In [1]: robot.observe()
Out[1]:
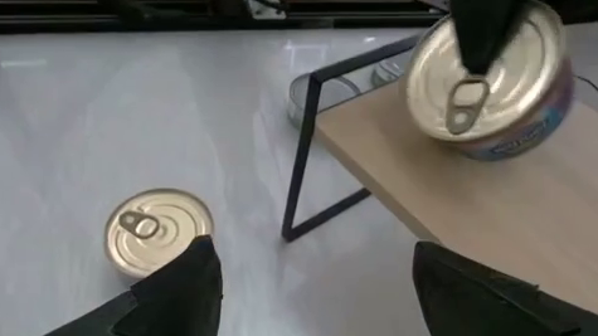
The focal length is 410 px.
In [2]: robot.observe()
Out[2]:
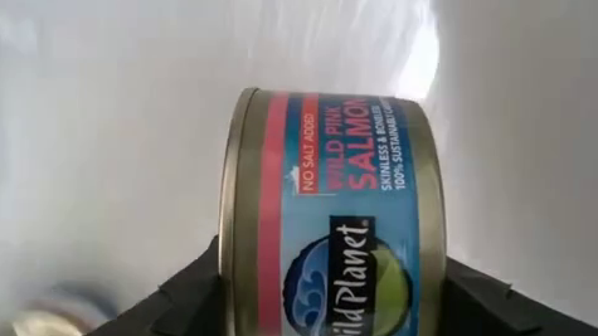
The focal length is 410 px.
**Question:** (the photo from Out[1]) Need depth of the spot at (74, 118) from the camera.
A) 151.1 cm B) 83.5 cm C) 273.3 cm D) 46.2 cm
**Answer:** D

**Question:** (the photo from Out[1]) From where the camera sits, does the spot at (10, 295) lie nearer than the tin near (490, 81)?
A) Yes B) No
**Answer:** B

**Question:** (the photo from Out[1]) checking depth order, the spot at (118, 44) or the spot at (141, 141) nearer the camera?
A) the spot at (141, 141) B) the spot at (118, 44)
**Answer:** A

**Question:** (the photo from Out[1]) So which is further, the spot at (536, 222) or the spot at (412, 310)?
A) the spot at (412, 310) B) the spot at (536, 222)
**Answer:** A

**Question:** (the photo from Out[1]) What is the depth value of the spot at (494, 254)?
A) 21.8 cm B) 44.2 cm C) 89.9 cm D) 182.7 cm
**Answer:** A

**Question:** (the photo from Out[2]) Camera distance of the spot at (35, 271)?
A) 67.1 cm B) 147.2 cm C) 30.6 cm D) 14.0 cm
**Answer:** C

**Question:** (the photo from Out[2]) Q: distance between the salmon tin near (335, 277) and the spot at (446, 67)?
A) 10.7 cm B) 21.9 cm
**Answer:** B

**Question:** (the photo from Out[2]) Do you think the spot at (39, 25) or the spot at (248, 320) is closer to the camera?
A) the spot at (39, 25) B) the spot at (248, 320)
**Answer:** B

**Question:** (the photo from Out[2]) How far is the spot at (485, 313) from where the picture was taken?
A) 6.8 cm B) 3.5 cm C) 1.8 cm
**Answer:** A

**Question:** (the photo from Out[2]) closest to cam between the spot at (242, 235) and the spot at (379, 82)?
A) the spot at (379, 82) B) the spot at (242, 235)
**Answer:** B

